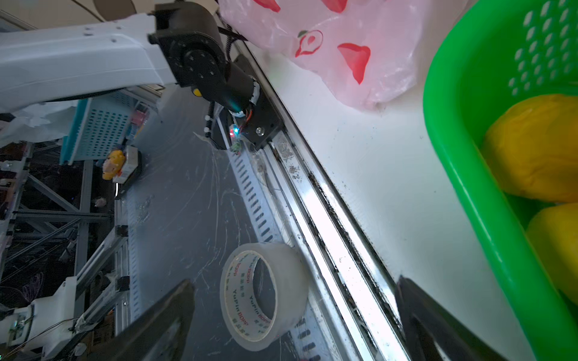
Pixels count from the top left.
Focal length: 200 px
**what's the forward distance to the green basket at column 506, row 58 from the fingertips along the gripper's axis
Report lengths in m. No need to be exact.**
0.09 meters.

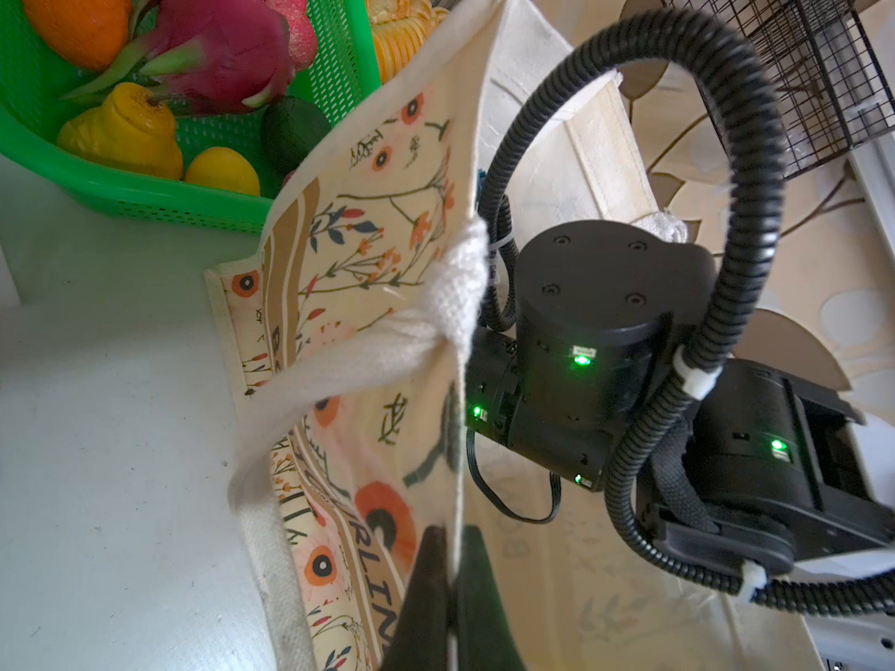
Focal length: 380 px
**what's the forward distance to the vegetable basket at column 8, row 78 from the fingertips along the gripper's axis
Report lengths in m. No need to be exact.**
0.21 meters.

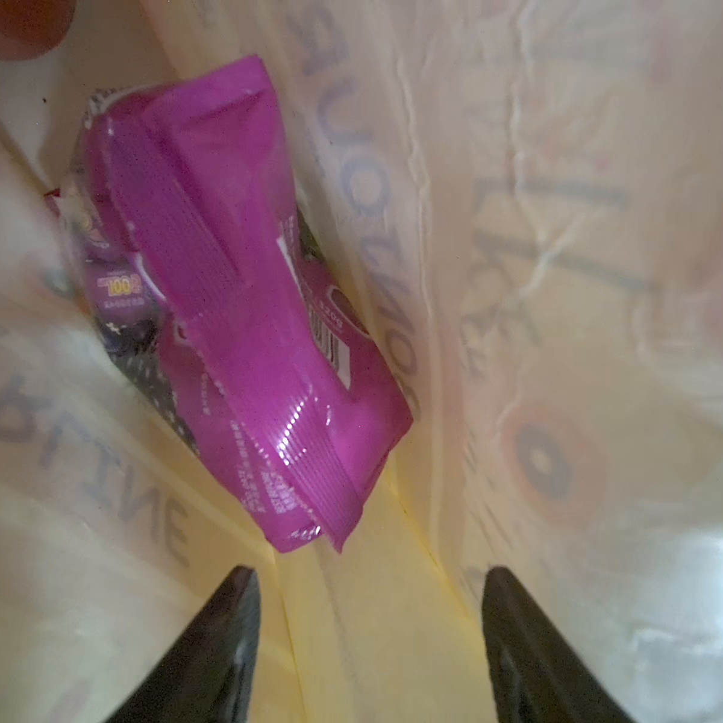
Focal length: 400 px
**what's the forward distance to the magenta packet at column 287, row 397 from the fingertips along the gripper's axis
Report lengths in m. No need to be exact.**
0.03 meters.

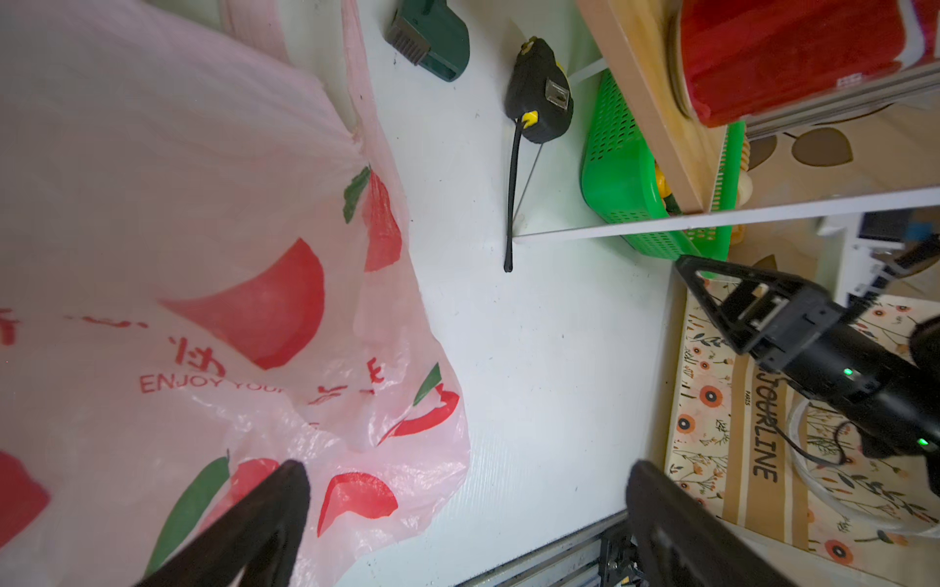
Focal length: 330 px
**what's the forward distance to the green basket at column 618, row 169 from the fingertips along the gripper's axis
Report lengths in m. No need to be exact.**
0.31 meters.

